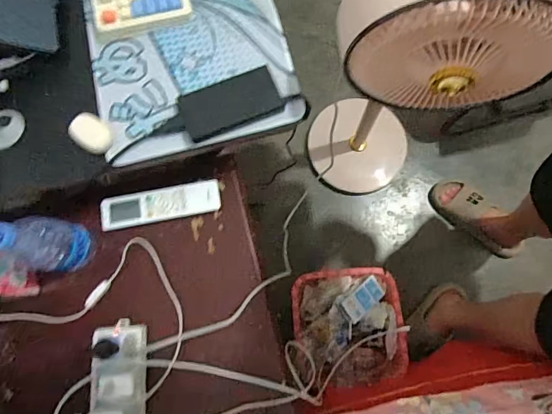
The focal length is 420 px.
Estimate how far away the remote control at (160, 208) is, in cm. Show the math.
Edge pixels: (100, 216), (220, 194)
Real size across the view ≈ 20.4 cm
Apparent size = √((220 − 100)² + (216 − 194)²) = 122 px
Distance = focal length × real size / apparent size = 420 × 20.4 / 122 = 70.2 cm
